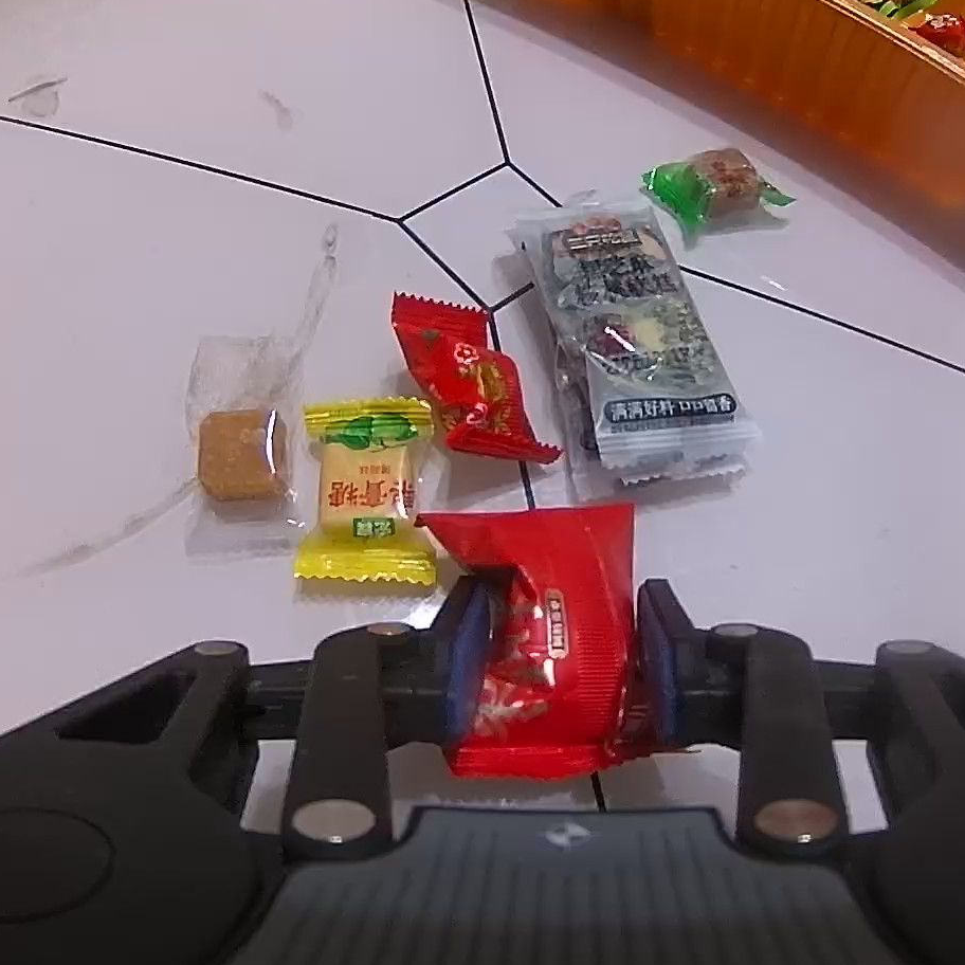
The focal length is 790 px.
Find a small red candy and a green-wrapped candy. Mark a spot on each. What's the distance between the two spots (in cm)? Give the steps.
Small red candy: at (471, 385), depth ~ 18.4 cm
Green-wrapped candy: at (714, 184), depth ~ 24.0 cm
Offset in the image plane ~ 9.4 cm
Depth offset = 24.0 - 18.4 = 5.6 cm
Straight-line distance = sqrt(offset in the image plane**2 + depth offset**2) = sqrt(9.4**2 + 5.6**2) = 10.9 cm
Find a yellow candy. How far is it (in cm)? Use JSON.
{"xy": [365, 491], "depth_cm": 17.7}
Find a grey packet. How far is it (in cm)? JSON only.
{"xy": [640, 338], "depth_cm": 19.7}
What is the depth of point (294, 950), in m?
0.044
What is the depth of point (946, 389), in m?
0.233
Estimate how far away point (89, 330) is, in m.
0.204
